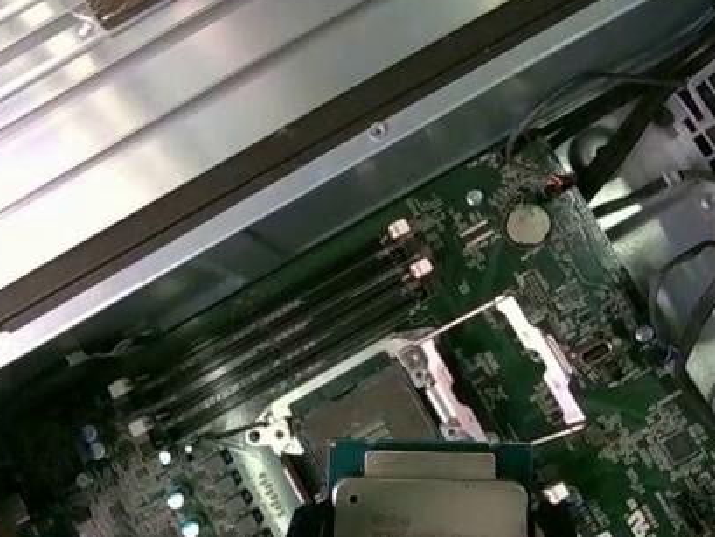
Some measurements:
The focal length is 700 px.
Estimate the camera's range to the cpu cover located at <506, 368>. Answer in inches.
12.7 inches
How much is the distance from the spot at pixel <35, 86> to the cpu cover located at <506, 368> (inches)?
11.4 inches
The spot at pixel <331, 326> — depth (inches)?
12.9 inches
Estimate depth: the spot at pixel <35, 86>. Answer in inches.
14.8 inches
Which is further off, the spot at pixel <352, 399> or the spot at pixel <493, 480>?
the spot at pixel <352, 399>
From where this photo was taken, how far away is the spot at pixel <474, 277> (inches)?
12.9 inches
Measure the straight-line distance from the spot at pixel <493, 480> to the spot at pixel <474, 277>. Answer in inches.
7.2 inches
What's the depth to the spot at pixel <128, 14> (inches)?
14.6 inches
